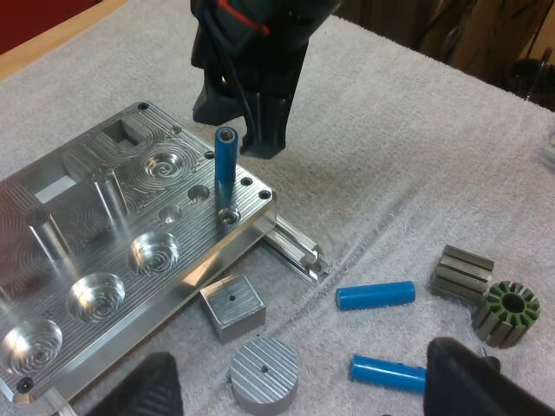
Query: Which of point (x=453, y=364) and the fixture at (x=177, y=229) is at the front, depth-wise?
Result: point (x=453, y=364)
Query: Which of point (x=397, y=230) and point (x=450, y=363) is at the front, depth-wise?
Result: point (x=450, y=363)
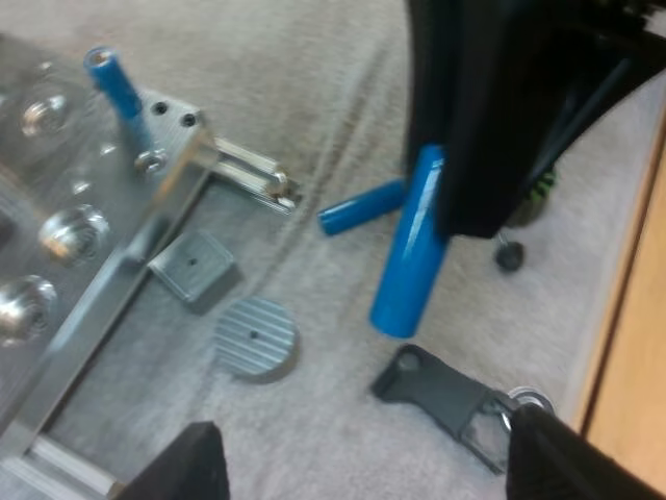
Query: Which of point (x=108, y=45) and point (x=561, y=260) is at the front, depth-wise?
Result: point (x=561, y=260)
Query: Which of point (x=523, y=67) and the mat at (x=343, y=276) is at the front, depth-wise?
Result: point (x=523, y=67)
